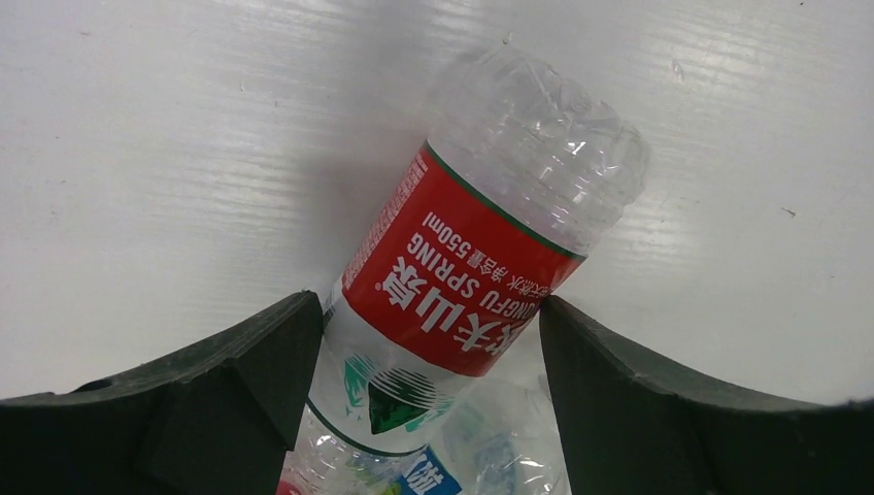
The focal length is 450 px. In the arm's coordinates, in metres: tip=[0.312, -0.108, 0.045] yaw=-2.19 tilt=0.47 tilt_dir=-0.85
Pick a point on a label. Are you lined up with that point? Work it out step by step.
Label: pixel (454, 272)
Where the gripper would land: (428, 302)
Gap right in the picture ≈ 0.006 m
Gap up in the picture ≈ 0.019 m
Picture right, in the arm's axes = (cos(yaw), sin(yaw)) = (cos(-2.19), sin(-2.19)) = (-0.580, -0.814)
Picture up, in the arm's axes = (-sin(yaw), cos(yaw)) = (0.814, -0.580)
Move = gap right * picture right + gap up * picture up = 0.006 * (-0.580, -0.814) + 0.019 * (0.814, -0.580) = (0.012, -0.016) m
Goal = tip + move = (0.312, -0.108) + (0.012, -0.016) = (0.324, -0.124) m
Distance to move = sqrt(0.012^2 + (-0.016)^2) = 0.02000 m
Lined up (within 0.02 m)? 0.02000 >= 0.02, so no
